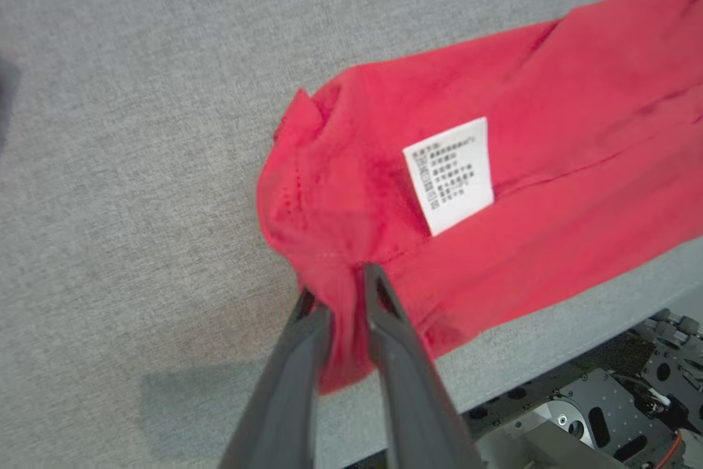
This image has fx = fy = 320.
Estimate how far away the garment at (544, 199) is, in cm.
16.4
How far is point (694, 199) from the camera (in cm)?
17.6
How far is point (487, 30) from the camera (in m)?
0.16
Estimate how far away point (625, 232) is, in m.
0.17
